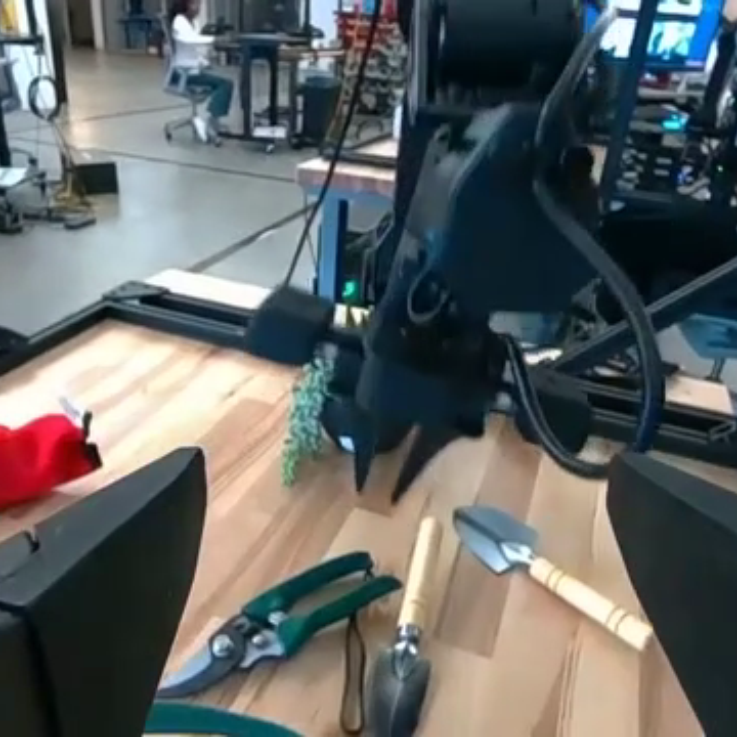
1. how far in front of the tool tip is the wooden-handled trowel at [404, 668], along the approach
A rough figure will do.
23 centimeters
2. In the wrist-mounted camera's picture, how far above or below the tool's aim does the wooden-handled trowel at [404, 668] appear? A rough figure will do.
down by 26 centimeters
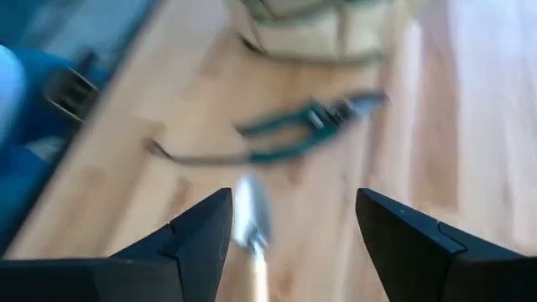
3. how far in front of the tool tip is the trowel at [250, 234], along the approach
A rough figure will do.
11 centimeters
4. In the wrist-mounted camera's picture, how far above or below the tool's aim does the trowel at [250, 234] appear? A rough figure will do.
down by 10 centimeters
